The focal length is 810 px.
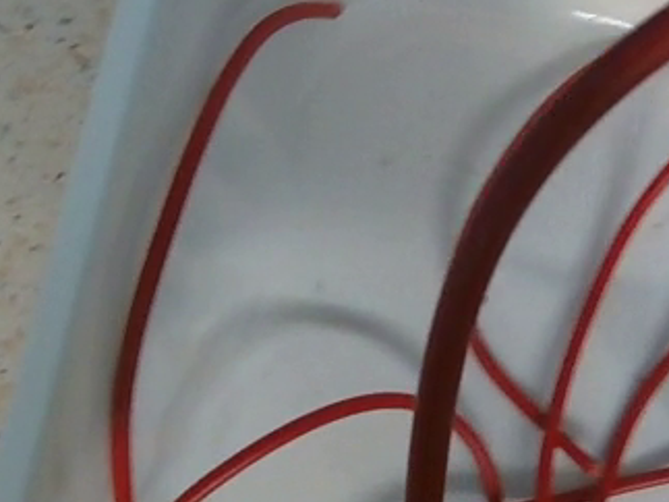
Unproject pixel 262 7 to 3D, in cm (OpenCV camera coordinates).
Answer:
(-1.2, -4.2, 14.2)

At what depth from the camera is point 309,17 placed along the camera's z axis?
16.1cm

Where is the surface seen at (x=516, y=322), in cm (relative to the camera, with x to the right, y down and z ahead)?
(3.8, 1.5, 16.5)

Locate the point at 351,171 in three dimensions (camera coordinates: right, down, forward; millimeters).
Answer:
(4, -16, 167)

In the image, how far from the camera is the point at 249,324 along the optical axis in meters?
0.164

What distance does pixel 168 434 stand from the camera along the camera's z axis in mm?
163

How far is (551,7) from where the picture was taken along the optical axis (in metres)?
0.165

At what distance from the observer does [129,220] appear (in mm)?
115

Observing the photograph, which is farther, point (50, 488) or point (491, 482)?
point (491, 482)

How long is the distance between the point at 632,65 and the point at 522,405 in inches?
4.41

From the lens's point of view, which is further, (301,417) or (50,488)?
(301,417)

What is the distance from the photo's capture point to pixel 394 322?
0.165 m

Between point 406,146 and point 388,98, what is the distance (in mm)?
11

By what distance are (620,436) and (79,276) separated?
0.373ft

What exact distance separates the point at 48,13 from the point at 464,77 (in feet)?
0.288

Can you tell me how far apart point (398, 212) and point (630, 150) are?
5.1 cm

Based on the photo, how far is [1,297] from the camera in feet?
0.554

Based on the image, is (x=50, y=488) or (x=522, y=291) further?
(x=522, y=291)

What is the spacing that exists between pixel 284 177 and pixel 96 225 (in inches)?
2.54

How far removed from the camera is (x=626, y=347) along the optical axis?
0.540 feet

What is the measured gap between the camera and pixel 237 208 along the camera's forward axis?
164 millimetres
